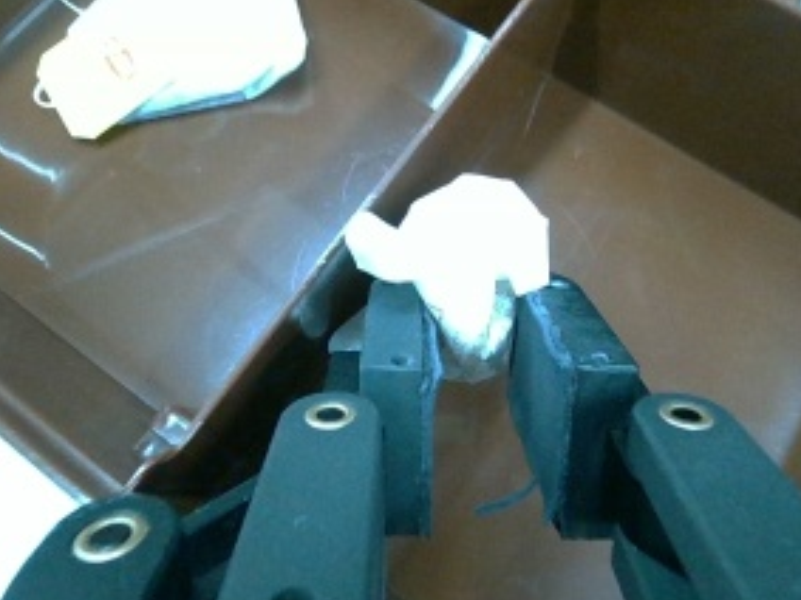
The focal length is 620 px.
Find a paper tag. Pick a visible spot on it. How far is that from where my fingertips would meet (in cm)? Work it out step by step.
Where the fingertips would meet: pixel (468, 326), depth ≈ 11.4 cm
Paper tag: pixel (108, 86), depth ≈ 14.8 cm
Forward = object depth − fingertip depth = 14.8 − 11.4 = 3.4 cm
Right of the fingertips ≈ -8.4 cm
Down from the fingertips ≈ -5.6 cm
Total distance = √(forward² + right² + down²) = √(3.4² + (-8.4)² + (-5.6)²) = 10.7 cm
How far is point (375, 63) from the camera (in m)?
0.157
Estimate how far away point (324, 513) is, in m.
0.056
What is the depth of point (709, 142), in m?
0.143
